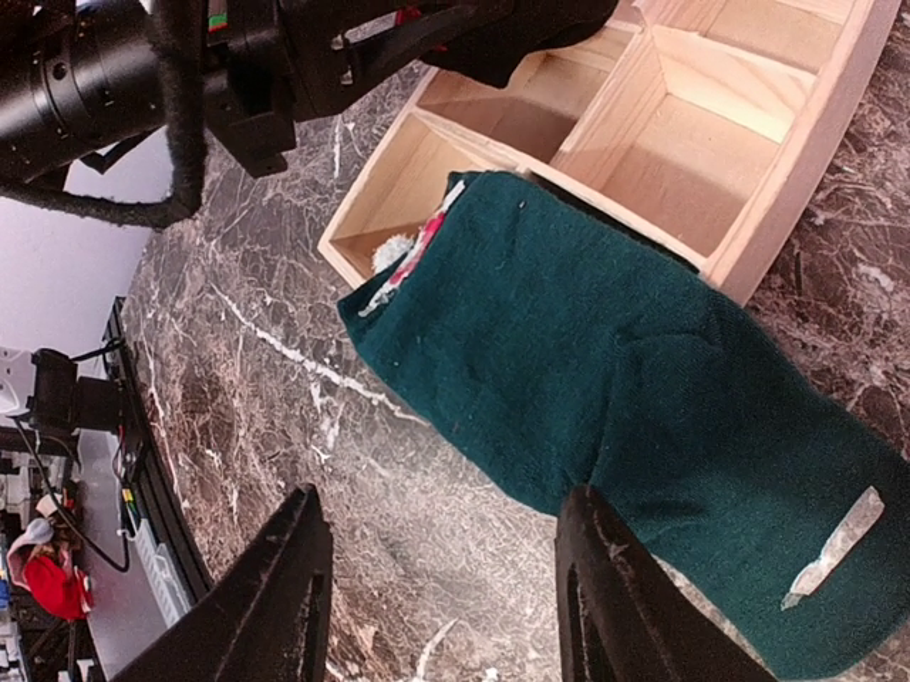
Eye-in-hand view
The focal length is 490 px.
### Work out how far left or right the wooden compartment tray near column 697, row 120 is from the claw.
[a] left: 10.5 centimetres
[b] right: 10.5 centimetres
b

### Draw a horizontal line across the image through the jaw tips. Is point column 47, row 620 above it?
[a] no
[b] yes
a

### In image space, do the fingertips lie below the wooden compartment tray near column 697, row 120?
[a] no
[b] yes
b

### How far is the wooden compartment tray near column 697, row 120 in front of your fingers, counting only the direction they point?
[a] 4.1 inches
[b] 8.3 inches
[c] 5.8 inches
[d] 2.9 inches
c

